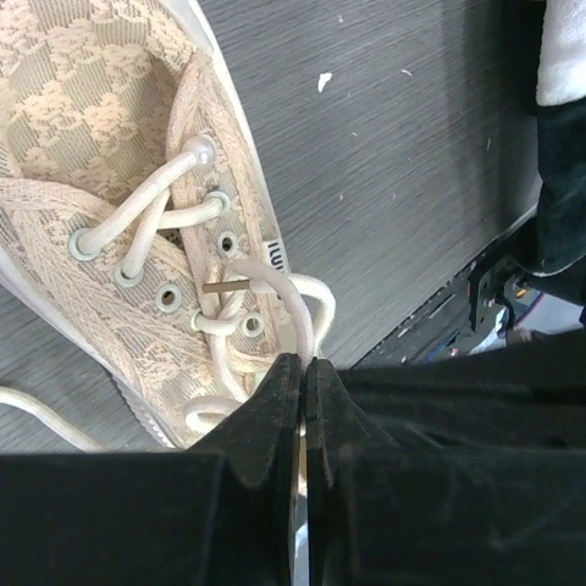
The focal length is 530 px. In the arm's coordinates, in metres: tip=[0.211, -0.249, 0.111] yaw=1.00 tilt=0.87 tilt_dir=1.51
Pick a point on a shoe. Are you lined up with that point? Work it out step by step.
Shoe: at (40, 115)
Where the gripper would land, going straight down: (217, 312)
Gap right in the image ≈ -0.034 m
Gap up in the image ≈ 0.065 m
Image right, in the arm's axes = (cos(yaw), sin(yaw)) = (cos(1.00), sin(1.00)) = (0.540, 0.841)
Image up, in the arm's axes = (-sin(yaw), cos(yaw)) = (-0.841, 0.540)
Move = gap right · image right + gap up · image up = -0.034 · (0.540, 0.841) + 0.065 · (-0.841, 0.540) = (-0.073, 0.007) m
New position = tip + move = (0.211, -0.249) + (-0.073, 0.007) = (0.138, -0.242) m
Distance to move = √((-0.073)² + 0.007²) = 0.073 m
Lined up (within 0.02 m)? 0.073 ≥ 0.02, so no
